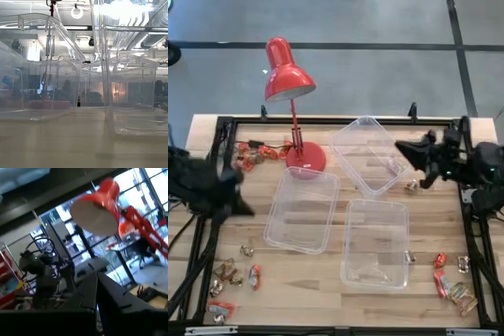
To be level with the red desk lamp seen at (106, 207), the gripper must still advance 24.2 cm.
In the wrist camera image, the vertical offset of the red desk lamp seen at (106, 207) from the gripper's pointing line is 3.1 cm up.
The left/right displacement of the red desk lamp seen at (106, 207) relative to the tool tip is 3.9 cm to the right.
